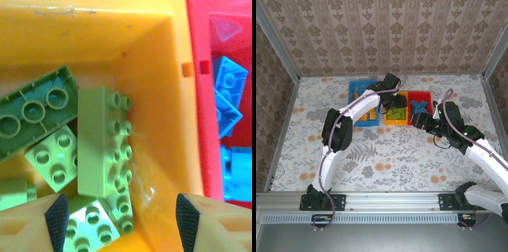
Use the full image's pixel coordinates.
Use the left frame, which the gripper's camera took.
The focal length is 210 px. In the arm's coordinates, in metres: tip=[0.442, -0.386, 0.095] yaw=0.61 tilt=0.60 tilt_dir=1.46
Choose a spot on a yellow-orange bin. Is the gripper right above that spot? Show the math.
Yellow-orange bin: at (160, 106)
Where the gripper would land: (104, 188)
Error right in the image ~ 0.027 m
Error up in the image ~ 0.045 m
Image right, in the arm's axes = (cos(yaw), sin(yaw)) = (cos(0.61), sin(0.61)) = (0.820, 0.573)
Image up, in the arm's axes = (-sin(yaw), cos(yaw)) = (-0.573, 0.820)
Move = error right * image right + error up * image up = 0.027 * (0.820, 0.573) + 0.045 * (-0.573, 0.820) = (-0.004, 0.052) m
Target = tip + move = (0.442, -0.386) + (-0.004, 0.052) = (0.438, -0.334) m
Distance to move = sqrt((-0.004)**2 + 0.052**2) = 0.052 m
Lined up (within 0.02 m)? 0.052 >= 0.02, so no
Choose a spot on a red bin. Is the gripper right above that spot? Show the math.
Red bin: at (202, 133)
Where the gripper would land: (104, 188)
Error right in the image ~ 0.040 m
Error up in the image ~ 0.031 m
Image right, in the arm's axes = (cos(yaw), sin(yaw)) = (cos(0.61), sin(0.61)) = (0.820, 0.573)
Image up, in the arm's axes = (-sin(yaw), cos(yaw)) = (-0.573, 0.820)
Move = error right * image right + error up * image up = 0.040 * (0.820, 0.573) + 0.031 * (-0.573, 0.820) = (0.015, 0.048) m
Target = tip + move = (0.442, -0.386) + (0.015, 0.048) = (0.457, -0.338) m
Distance to move = sqrt(0.015**2 + 0.048**2) = 0.050 m
Lined up (within 0.02 m)? 0.050 >= 0.02, so no
